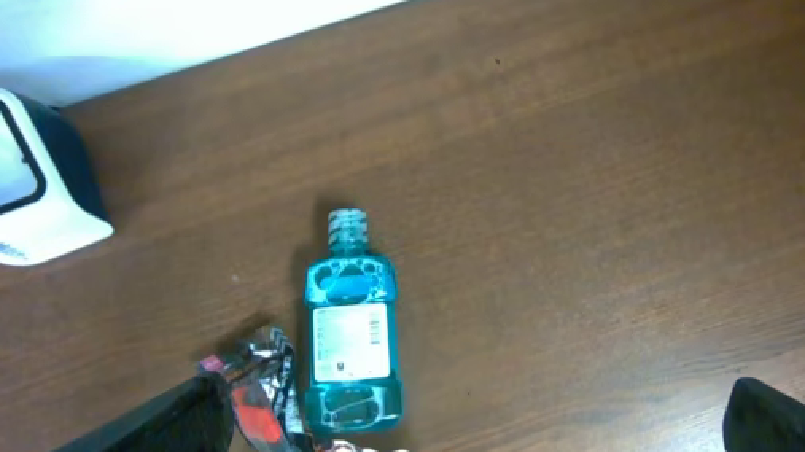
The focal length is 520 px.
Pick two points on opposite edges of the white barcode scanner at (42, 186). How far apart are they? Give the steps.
Physical span: about 13.3 cm
Endpoints: (42, 105), (42, 261)
Span in pixels = 261 - 105 = 156 px
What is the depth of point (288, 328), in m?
0.440
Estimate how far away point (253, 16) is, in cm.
45.4
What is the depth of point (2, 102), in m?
0.384
